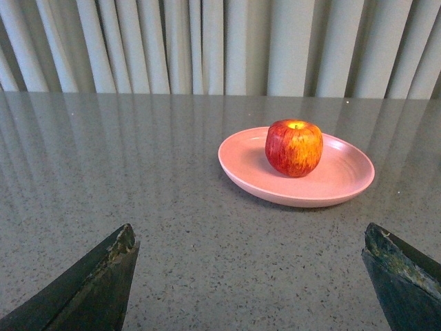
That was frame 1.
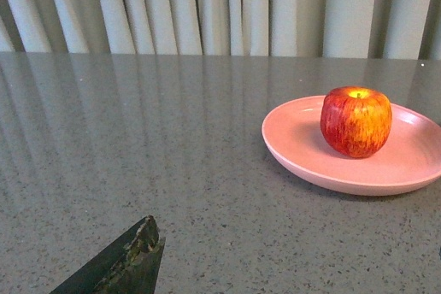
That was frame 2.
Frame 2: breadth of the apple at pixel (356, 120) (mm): 68
